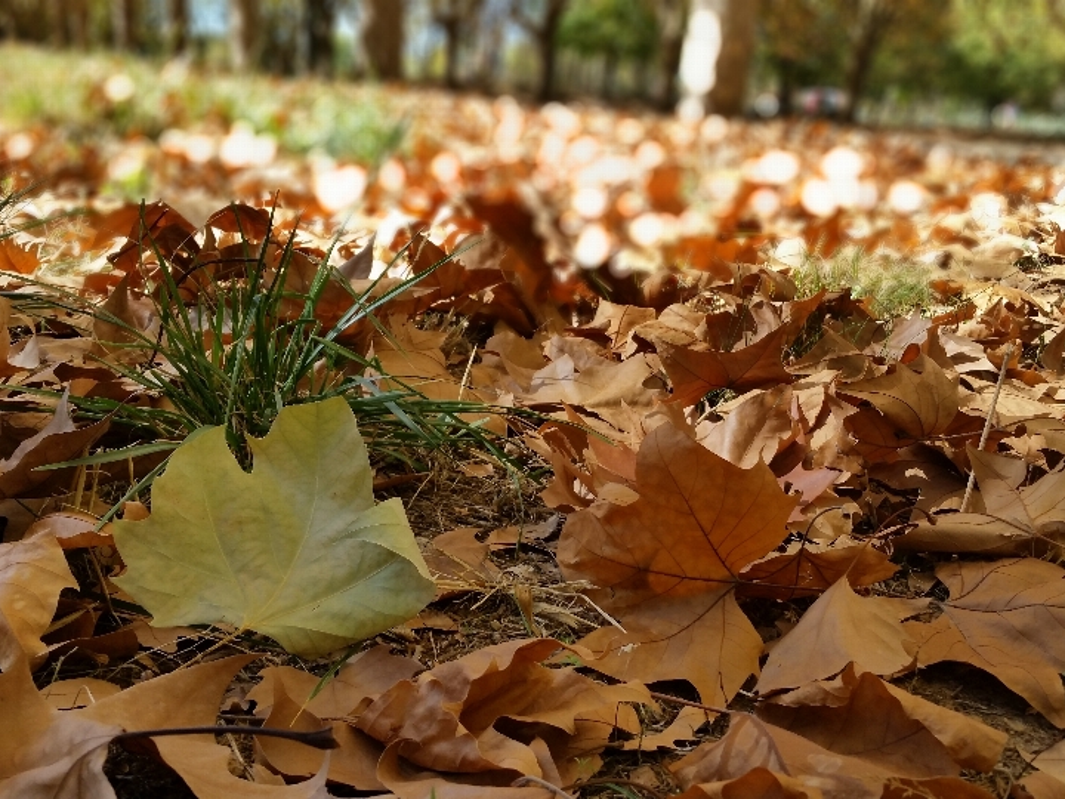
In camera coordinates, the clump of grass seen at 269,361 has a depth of 85 centimetres.
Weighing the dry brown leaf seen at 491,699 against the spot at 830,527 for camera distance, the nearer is the dry brown leaf seen at 491,699.
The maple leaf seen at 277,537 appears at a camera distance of 70 centimetres.
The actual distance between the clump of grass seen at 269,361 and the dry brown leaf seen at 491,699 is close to 27 centimetres.
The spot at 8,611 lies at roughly 68 centimetres from the camera.
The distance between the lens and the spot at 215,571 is 70 centimetres.
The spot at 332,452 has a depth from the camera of 70 centimetres.
